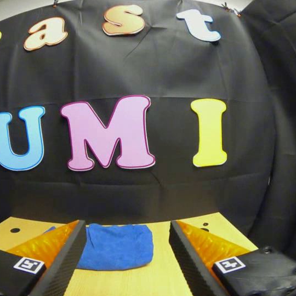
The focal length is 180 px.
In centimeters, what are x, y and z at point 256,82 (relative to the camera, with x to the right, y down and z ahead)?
(58.0, -37.4, 71.7)

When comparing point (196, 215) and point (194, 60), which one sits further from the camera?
point (196, 215)

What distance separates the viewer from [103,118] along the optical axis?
65.1cm

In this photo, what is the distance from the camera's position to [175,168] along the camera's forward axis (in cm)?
71.2

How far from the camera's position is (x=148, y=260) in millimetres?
460

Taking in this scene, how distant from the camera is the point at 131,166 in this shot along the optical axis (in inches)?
27.22

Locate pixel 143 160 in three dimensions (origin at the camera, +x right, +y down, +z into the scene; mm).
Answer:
(-16, 55, 691)

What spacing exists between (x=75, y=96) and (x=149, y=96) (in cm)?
29.4

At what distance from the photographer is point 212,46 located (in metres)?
0.686

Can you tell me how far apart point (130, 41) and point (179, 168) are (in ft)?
2.172

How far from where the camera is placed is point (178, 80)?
0.674 meters

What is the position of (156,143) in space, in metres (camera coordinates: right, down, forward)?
(0.034, -0.020, 0.686)

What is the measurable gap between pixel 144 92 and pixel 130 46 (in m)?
0.256

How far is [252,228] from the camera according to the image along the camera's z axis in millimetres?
780

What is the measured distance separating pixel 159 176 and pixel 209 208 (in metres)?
0.325

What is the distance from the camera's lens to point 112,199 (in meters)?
0.718

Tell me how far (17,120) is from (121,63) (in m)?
0.531

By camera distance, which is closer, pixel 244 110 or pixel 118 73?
pixel 118 73

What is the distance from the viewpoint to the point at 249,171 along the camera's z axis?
74.6 cm

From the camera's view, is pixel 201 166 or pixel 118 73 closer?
pixel 118 73

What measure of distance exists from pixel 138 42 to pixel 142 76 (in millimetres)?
200
